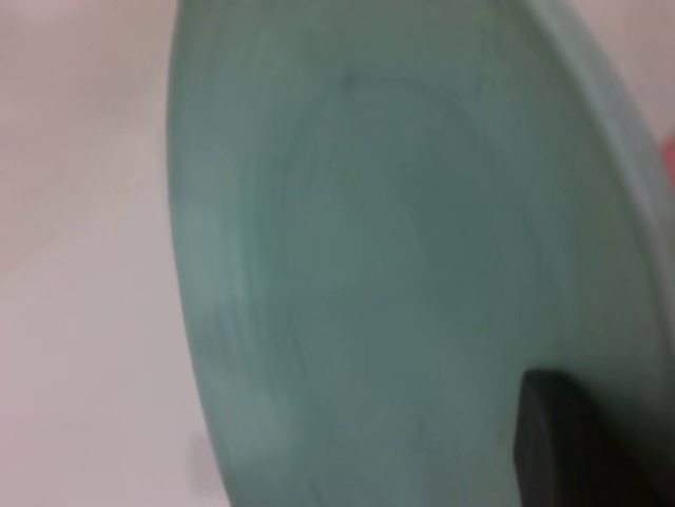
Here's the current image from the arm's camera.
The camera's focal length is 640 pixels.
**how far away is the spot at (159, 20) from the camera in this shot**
The depth is 0.316 m.

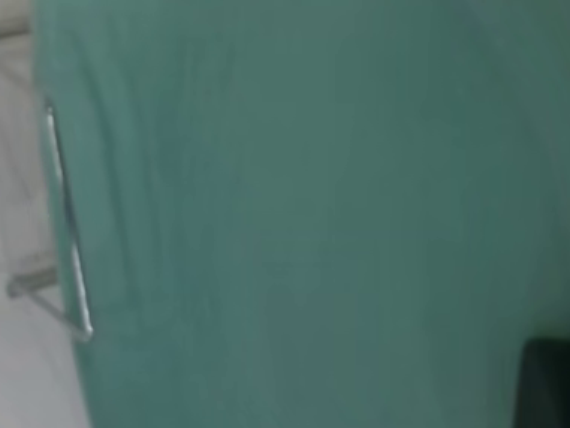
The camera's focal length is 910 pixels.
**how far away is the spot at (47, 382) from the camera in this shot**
The depth is 0.327 m.

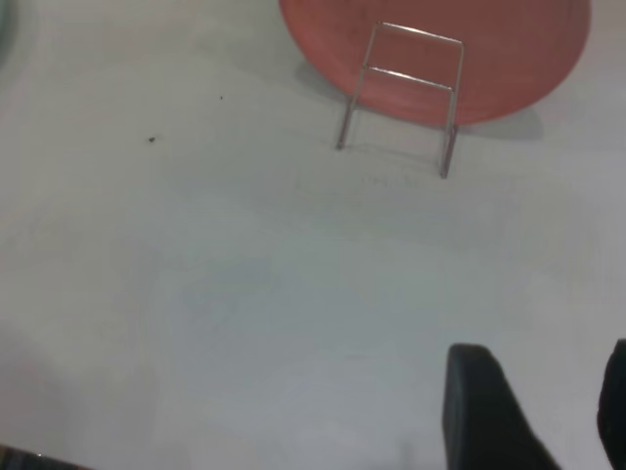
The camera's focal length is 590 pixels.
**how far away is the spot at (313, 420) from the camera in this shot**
The depth is 0.395 m.

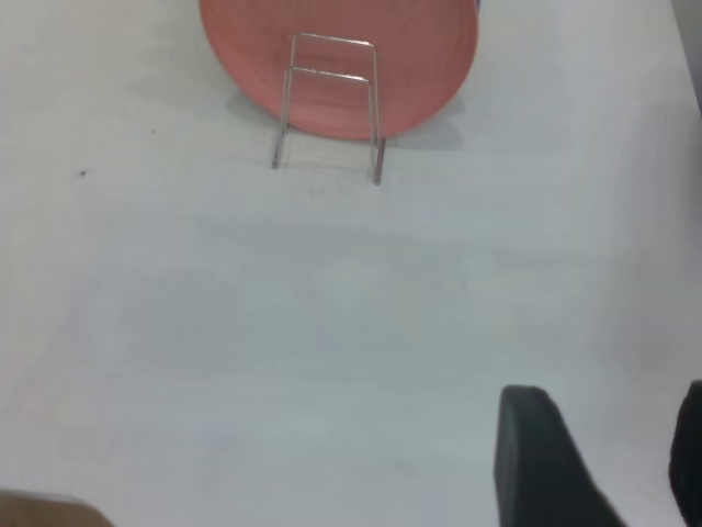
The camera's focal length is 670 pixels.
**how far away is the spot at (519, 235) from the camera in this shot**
The depth is 0.517 m.

